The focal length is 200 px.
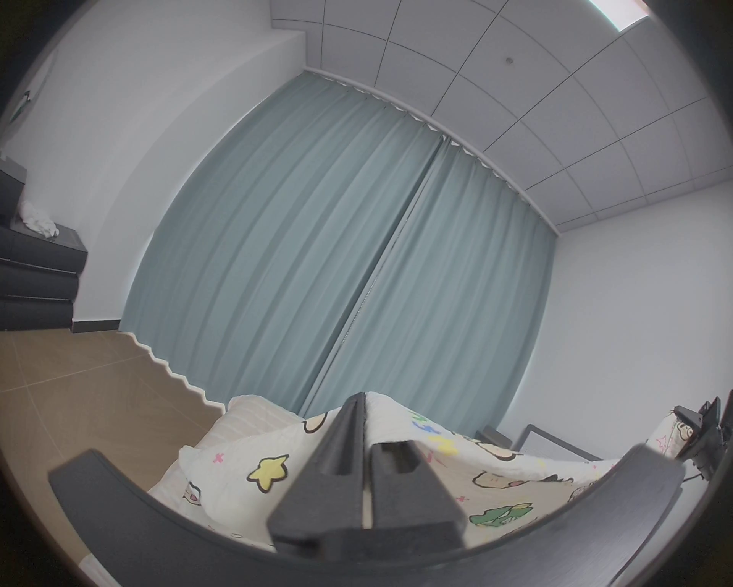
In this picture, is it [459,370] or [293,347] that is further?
[459,370]

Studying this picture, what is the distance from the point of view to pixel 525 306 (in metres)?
1.51

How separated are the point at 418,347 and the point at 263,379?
1046mm

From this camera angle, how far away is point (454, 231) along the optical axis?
1401 millimetres

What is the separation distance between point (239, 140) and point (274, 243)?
38.07 inches

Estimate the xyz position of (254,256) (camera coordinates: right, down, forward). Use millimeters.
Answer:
(-706, -232, 1148)

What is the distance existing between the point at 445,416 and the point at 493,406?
0.53 metres

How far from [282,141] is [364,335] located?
1.55 m

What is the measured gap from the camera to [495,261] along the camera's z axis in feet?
4.80

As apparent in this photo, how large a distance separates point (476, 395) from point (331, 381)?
1170 millimetres

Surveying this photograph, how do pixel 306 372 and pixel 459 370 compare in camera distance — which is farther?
pixel 459 370

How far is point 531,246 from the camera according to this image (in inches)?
62.35

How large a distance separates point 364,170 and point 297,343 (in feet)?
4.22

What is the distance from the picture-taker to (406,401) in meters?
1.25

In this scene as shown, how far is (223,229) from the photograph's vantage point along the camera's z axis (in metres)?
1.11

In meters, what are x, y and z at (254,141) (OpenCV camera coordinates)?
(-0.859, -1.172, 1.163)

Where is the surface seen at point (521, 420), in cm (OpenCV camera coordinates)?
(134.7, 109.4, 122.3)

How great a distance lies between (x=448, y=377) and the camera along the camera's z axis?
1.32 meters

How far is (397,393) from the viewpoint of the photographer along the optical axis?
1.24 metres

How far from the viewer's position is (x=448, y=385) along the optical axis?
1.31 meters

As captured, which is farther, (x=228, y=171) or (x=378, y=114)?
(x=378, y=114)
